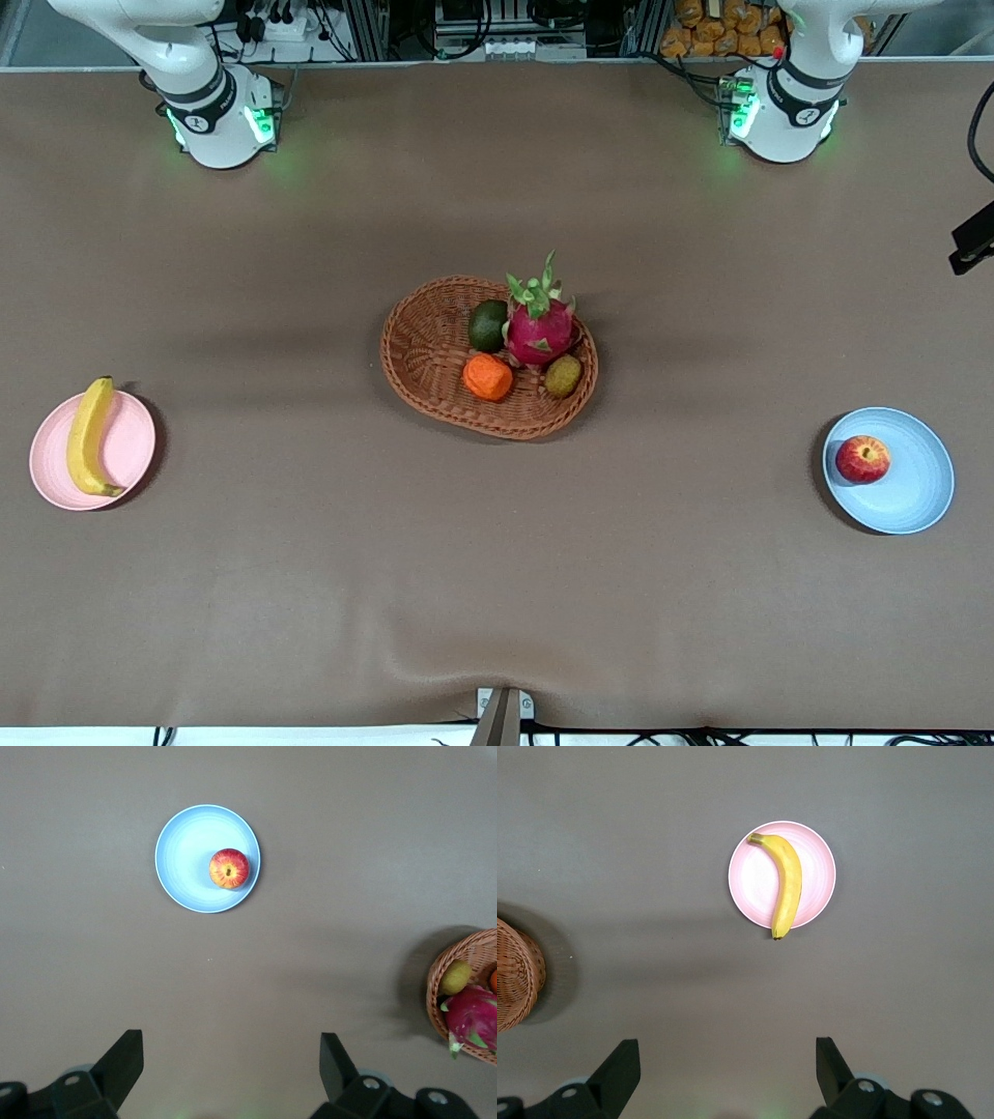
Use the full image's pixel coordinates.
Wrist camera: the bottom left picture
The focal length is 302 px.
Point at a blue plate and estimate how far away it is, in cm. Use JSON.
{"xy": [187, 847], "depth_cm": 58.0}
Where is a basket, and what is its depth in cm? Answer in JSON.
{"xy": [473, 955], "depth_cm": 59.0}
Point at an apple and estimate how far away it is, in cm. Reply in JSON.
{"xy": [230, 868], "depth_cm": 52.4}
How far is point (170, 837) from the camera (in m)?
0.57
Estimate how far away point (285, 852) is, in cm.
58.3
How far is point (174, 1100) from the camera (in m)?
0.68
